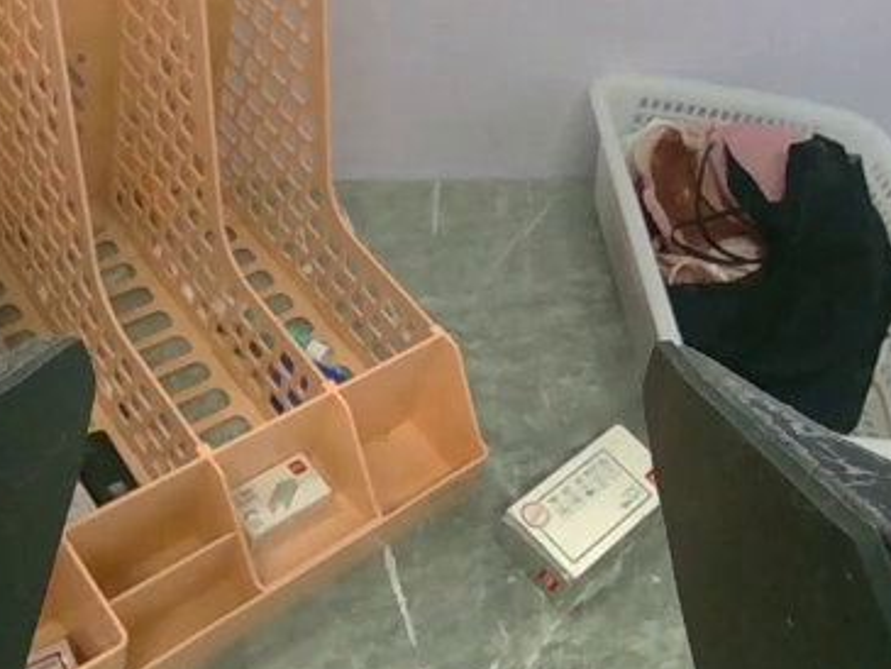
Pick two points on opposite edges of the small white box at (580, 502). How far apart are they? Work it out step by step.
Physical size ~ 5.4 cm
Edge pixels: (553, 473), (618, 543)
Apparent size = sqrt((618 - 553)**2 + (543 - 473)**2) = 96 px
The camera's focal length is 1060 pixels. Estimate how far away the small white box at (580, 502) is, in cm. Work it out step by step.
Distance from the camera = focal length * physical size / apparent size = 1060 * 5.4 / 96 = 59.6 cm
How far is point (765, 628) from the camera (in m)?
0.10
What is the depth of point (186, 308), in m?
0.69
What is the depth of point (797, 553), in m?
0.09
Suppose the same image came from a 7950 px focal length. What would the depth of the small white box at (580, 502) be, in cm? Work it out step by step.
Distance from the camera = focal length * physical size / apparent size = 7950 * 5.4 / 96 = 447.2 cm
